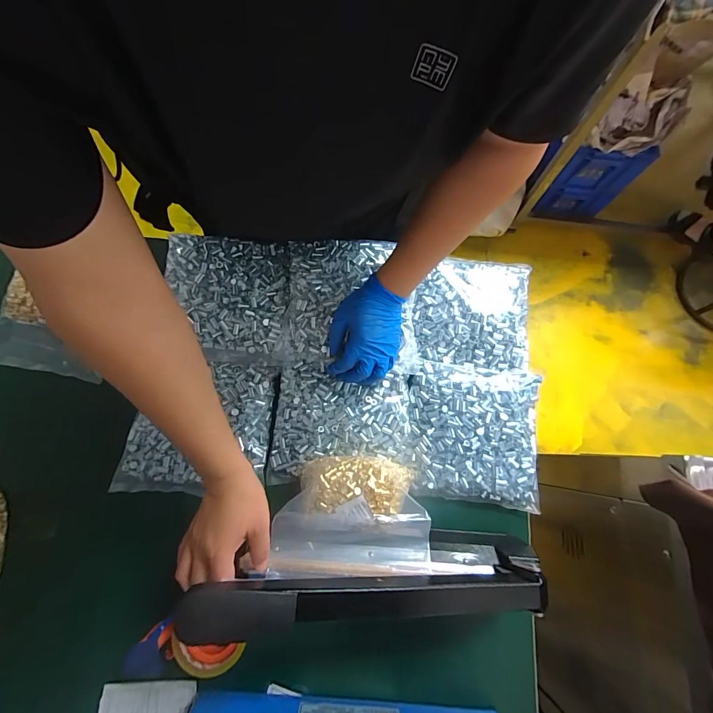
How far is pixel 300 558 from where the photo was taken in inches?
17.04

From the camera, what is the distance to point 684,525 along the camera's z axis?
0.421m

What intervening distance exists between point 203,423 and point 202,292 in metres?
0.243

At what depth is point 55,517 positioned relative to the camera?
54.6 cm

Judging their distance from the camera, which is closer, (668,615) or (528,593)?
(528,593)

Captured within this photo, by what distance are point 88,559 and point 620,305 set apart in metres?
1.749

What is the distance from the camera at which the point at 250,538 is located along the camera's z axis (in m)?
0.388

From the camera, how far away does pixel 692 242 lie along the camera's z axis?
1.324 metres

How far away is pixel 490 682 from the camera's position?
1.598 ft

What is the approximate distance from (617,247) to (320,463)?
5.438 feet

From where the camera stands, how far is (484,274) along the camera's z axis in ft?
1.985

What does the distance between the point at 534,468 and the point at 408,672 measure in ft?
1.114

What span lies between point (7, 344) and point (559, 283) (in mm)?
1669

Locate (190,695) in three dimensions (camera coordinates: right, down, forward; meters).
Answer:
(-0.222, 0.452, 0.464)

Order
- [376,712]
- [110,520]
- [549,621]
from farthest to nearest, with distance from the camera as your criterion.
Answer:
[549,621] > [110,520] > [376,712]

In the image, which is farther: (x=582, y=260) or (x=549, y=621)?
(x=582, y=260)

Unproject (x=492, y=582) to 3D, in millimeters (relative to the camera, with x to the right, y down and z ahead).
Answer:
(162, 269, 413)

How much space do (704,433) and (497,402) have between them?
1.339 metres

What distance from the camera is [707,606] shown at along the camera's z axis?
0.386 meters

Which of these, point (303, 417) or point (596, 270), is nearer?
point (303, 417)

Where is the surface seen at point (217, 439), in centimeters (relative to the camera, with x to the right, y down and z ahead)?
(-15.3, 9.2, 38.3)

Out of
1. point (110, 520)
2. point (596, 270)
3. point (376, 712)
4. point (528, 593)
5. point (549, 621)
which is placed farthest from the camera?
point (596, 270)

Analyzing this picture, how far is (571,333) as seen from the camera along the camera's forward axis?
1407mm
